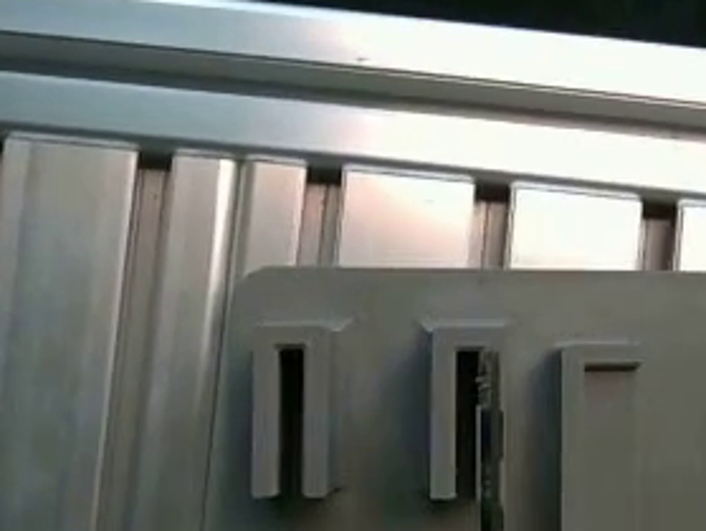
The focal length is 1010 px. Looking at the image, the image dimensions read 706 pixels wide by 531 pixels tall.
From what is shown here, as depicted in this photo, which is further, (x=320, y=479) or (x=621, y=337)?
(x=621, y=337)

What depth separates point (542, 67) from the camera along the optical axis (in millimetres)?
237

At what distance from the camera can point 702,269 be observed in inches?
9.10

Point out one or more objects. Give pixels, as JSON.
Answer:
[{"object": "slotted block", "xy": [461, 410]}]

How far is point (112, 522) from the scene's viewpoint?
22.9 centimetres

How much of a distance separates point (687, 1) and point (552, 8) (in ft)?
0.471

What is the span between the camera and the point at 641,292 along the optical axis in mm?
224

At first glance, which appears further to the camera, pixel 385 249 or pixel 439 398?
pixel 385 249

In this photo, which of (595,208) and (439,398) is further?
(595,208)

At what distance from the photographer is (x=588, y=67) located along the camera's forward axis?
0.237 m

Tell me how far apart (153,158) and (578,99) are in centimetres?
10.0

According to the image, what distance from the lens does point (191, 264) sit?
0.236 metres

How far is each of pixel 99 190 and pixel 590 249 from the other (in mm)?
115

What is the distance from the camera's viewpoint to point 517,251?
0.762 feet

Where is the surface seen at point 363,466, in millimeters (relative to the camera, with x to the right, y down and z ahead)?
(2, 45, 222)

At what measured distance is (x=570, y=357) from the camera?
0.214m

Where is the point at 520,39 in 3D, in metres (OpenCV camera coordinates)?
(0.039, -0.053, 0.238)

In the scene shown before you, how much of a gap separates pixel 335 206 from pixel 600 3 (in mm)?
906
